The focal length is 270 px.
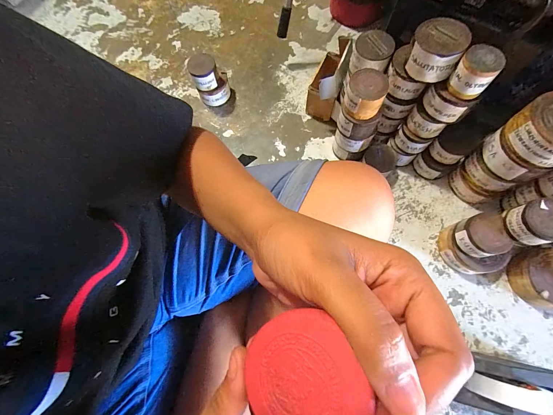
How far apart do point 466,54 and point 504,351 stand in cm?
50.1

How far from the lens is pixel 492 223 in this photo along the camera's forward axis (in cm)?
45.8

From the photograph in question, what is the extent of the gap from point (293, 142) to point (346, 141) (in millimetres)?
141

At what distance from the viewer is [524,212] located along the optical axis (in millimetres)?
419

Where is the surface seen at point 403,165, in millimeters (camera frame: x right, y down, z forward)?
(279, -91, 602)

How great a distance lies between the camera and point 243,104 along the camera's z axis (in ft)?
2.248

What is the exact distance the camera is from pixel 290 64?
712 millimetres

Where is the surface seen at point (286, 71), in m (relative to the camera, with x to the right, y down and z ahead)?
(0.027, -0.351, 0.708)

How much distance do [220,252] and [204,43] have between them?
0.647 m

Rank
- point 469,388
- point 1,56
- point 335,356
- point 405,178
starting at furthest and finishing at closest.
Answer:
point 405,178, point 469,388, point 1,56, point 335,356

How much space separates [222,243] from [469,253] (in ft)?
1.396

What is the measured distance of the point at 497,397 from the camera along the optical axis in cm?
37.3

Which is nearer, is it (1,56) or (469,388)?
(1,56)

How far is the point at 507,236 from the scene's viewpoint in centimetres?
44.9

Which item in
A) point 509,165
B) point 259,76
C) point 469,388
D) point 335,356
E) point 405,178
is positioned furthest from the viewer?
point 259,76

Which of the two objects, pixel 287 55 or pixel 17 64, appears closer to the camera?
pixel 17 64

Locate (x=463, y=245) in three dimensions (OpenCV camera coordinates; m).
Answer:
(0.326, 0.065, 0.477)

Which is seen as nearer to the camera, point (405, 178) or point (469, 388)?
point (469, 388)

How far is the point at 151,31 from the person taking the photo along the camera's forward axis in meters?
0.776

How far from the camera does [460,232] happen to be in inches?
18.77

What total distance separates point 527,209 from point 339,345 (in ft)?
1.565

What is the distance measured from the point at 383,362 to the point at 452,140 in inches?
24.82

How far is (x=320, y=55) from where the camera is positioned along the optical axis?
2.390 feet
